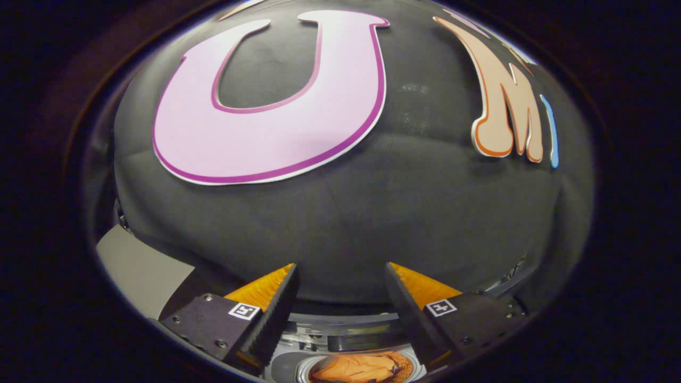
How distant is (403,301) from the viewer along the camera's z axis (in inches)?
3.56

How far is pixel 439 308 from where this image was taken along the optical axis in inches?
2.47

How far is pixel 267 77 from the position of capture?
0.358ft

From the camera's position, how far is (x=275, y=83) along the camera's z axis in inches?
4.44

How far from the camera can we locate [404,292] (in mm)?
94

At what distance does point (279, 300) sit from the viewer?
0.087 meters

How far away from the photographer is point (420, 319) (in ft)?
0.200

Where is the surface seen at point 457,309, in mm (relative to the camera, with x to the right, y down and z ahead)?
(58, 66, 57)

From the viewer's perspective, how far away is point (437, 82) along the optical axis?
121 mm

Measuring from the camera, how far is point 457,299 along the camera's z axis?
6.6 cm
